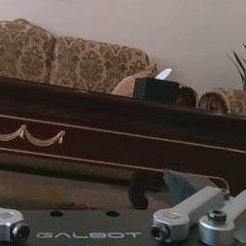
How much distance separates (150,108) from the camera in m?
1.105

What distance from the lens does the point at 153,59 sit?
10.832ft

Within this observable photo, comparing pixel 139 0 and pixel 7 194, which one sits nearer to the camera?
pixel 7 194

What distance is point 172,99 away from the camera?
52.74 inches

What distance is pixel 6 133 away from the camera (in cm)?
103.0

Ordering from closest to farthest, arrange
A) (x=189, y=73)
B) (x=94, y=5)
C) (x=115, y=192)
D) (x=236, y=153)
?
(x=236, y=153)
(x=115, y=192)
(x=94, y=5)
(x=189, y=73)

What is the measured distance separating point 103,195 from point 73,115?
1.044 m

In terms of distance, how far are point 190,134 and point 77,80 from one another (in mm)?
1716

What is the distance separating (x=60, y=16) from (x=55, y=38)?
331 millimetres

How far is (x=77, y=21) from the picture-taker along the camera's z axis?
10.219ft

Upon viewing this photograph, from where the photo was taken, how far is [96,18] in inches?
124.33

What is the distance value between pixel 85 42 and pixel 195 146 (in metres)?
1.880

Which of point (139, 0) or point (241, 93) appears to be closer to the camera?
point (241, 93)

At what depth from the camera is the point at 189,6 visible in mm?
3382

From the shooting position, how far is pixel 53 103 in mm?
1048

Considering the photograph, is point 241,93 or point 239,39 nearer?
point 241,93

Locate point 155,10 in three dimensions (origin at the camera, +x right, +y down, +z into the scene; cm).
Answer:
(28.0, -97.1, 329.9)

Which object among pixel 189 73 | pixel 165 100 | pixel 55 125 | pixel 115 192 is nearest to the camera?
pixel 55 125

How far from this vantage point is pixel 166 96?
52.59 inches

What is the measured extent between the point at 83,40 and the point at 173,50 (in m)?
0.872

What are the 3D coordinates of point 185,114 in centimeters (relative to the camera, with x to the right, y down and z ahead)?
(17.2, -2.7, 113.3)

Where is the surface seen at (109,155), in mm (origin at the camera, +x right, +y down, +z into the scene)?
(-42, 92, 1124)

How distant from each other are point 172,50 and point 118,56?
0.666 m
